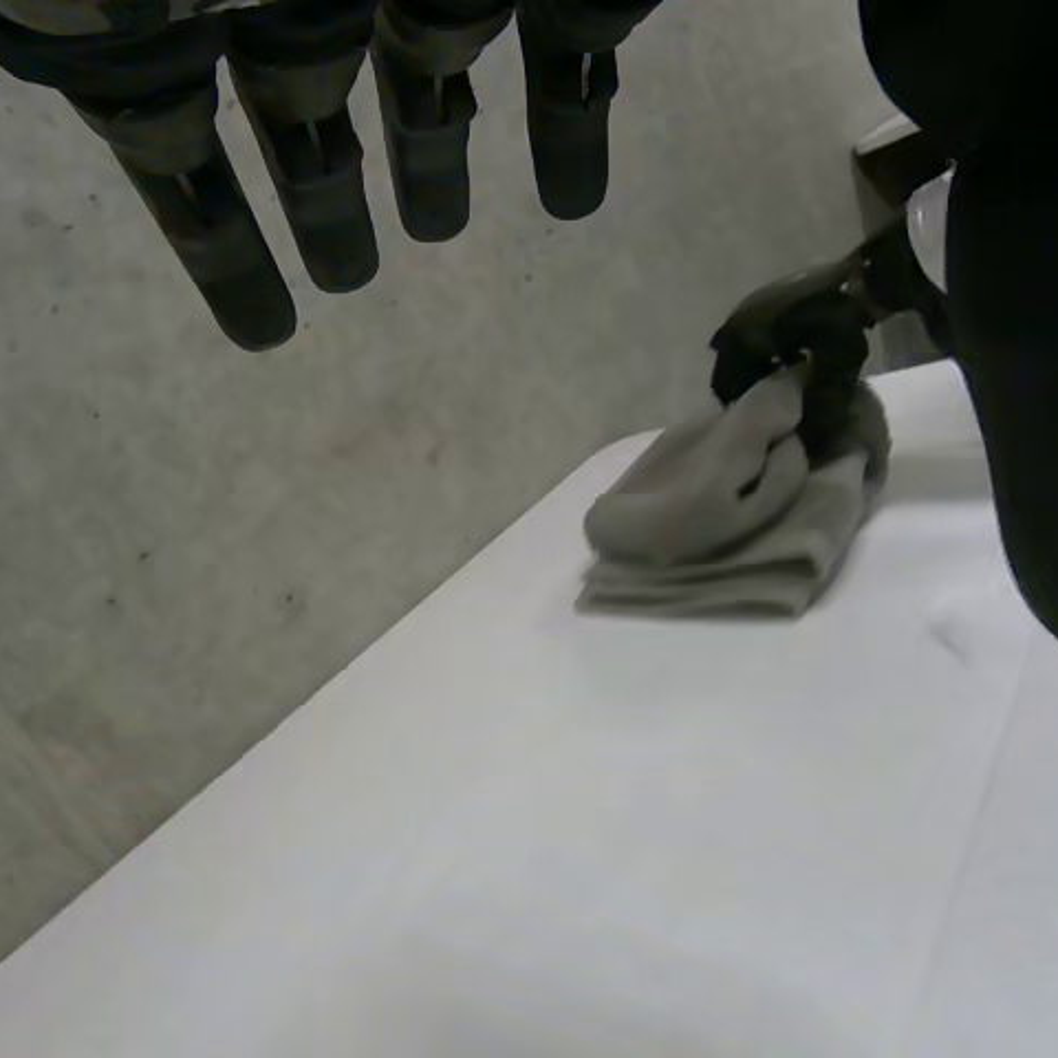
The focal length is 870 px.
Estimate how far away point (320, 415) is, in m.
0.745
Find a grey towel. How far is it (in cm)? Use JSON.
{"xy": [774, 563], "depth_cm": 51.1}
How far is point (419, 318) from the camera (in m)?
0.835
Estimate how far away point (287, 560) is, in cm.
71.0
